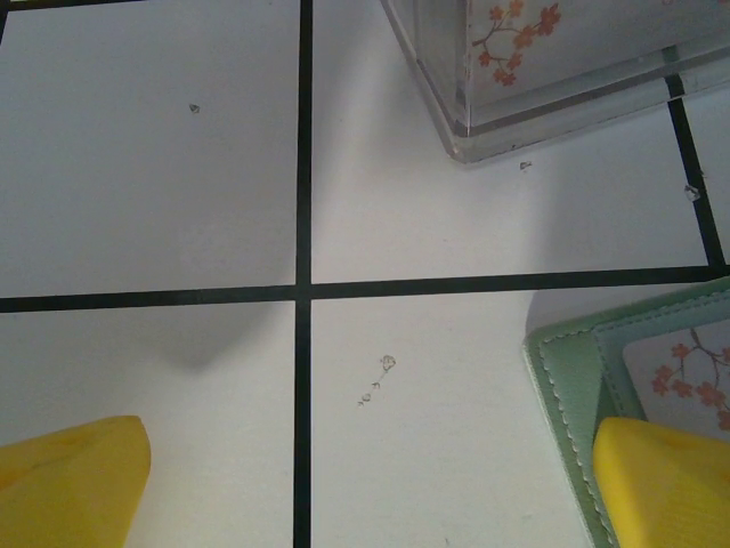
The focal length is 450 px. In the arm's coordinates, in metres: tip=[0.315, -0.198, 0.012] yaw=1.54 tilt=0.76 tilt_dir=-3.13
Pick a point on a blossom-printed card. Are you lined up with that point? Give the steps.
Blossom-printed card: pixel (680, 368)
Spot straight below the gripper: (370, 439)
Offset right in the picture ≈ 0.070 m
Offset up in the picture ≈ 0.015 m
Picture right, in the arm's axes = (cos(yaw), sin(yaw)) = (cos(1.54), sin(1.54)) = (0.031, 1.000)
Picture up, in the arm's axes = (-sin(yaw), cos(yaw)) = (-1.000, 0.031)
Move = offset right × picture right + offset up × picture up = 0.070 × (0.031, 1.000) + 0.015 × (-1.000, 0.031) = (-0.013, 0.070) m
Target = tip + move = (0.315, -0.198) + (-0.013, 0.070) = (0.302, -0.128) m
Length of the move = √((-0.013)² + 0.070²) = 0.071 m
Lined up (within 0.02 m)? 0.071 ≥ 0.02, so no
